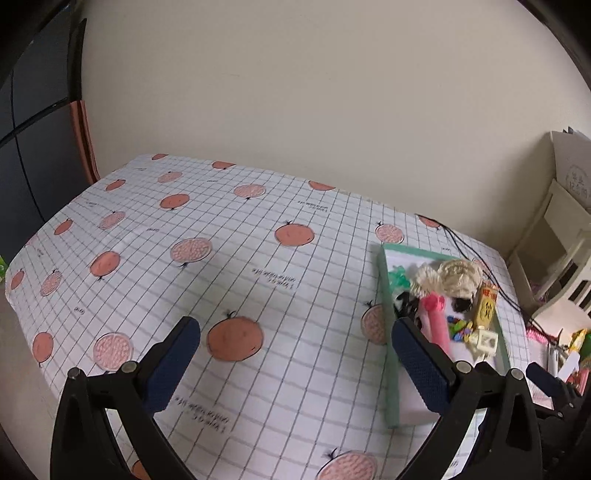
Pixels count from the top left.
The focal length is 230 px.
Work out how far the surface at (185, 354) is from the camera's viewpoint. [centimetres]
8.4 cm.
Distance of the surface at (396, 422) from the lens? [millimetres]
That's 176 mm.
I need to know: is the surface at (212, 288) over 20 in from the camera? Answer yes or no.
No.
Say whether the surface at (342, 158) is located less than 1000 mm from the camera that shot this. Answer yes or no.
Yes.
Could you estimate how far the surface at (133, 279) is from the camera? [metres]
Maybe 0.298 m.
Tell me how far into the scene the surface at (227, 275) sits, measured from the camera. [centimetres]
Its depth is about 32.9 cm.
